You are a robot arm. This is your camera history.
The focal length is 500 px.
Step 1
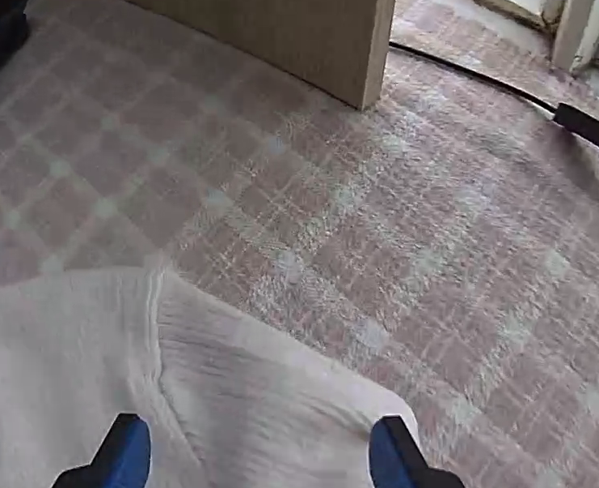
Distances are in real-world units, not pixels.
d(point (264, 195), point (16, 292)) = 13 cm
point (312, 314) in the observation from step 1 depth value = 20 cm
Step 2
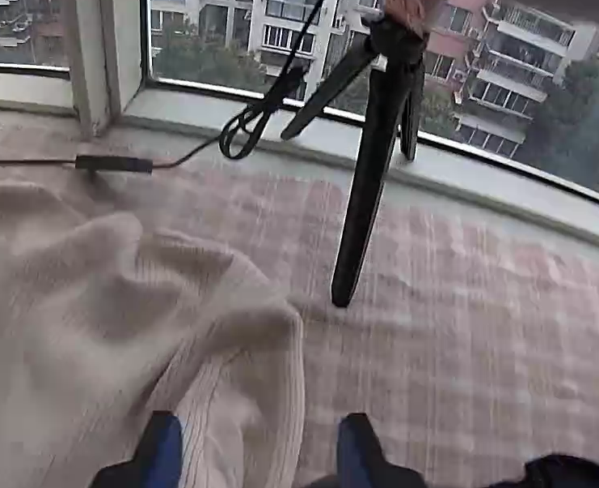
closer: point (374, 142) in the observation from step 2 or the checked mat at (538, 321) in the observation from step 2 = Point (374, 142) in the observation from step 2
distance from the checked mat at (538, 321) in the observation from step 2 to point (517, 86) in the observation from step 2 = 20 cm
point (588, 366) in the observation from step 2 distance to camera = 32 cm
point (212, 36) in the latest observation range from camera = 39 cm
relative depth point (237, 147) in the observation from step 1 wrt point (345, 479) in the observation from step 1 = 8 cm
